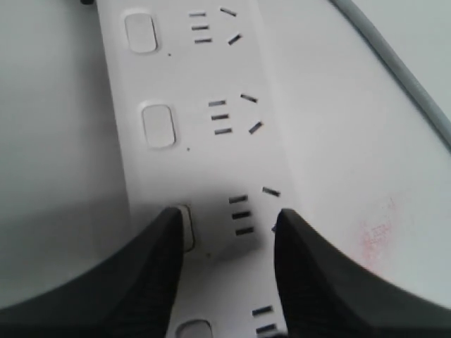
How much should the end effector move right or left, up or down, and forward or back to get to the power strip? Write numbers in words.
ten millimetres to the left, twenty-seven millimetres up, twenty-nine millimetres forward
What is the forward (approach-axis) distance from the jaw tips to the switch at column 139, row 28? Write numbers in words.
fifty-three millimetres
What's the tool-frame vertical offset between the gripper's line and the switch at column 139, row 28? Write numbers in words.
seventy-two millimetres up
